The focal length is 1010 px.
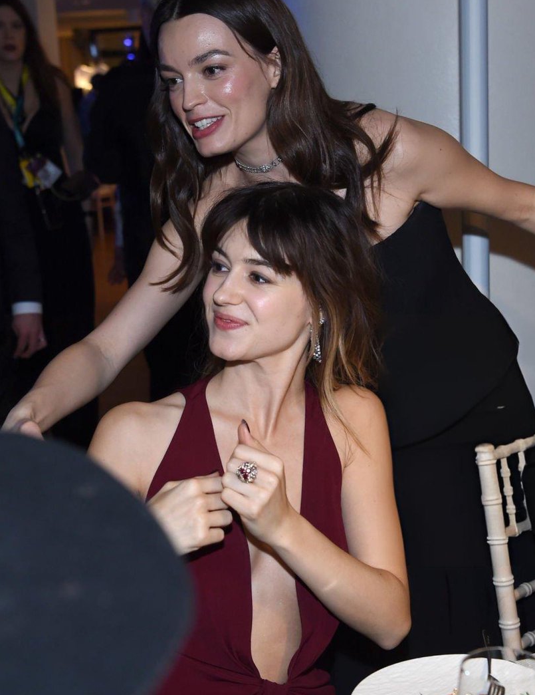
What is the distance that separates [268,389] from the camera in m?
1.79

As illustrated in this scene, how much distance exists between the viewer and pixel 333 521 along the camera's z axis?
171 centimetres

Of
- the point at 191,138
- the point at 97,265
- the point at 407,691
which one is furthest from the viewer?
the point at 97,265

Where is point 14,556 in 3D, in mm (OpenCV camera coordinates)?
(-68, 57, 273)

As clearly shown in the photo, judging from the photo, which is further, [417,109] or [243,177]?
[417,109]

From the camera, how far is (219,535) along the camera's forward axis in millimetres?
1375

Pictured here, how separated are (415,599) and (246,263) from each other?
0.80 m

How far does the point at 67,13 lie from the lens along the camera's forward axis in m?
18.3

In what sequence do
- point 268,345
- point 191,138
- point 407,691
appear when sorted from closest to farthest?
point 407,691
point 268,345
point 191,138

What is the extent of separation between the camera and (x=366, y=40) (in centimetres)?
234

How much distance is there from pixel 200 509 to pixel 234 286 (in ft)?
1.45

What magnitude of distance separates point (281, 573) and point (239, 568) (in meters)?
0.08

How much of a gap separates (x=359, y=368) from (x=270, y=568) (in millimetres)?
405

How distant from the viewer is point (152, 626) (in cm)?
27

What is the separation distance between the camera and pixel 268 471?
4.50 ft

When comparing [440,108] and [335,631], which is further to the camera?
[440,108]

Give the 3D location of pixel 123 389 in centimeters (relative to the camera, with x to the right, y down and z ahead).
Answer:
(-89, 26, 625)

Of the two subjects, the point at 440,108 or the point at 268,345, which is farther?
the point at 440,108

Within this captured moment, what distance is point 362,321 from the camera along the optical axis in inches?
71.6

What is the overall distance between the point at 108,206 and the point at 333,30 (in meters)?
13.6

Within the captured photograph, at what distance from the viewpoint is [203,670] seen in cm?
159

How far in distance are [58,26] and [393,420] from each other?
63.3ft

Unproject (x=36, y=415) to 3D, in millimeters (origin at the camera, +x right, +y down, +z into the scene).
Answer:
(-377, 111, 1647)
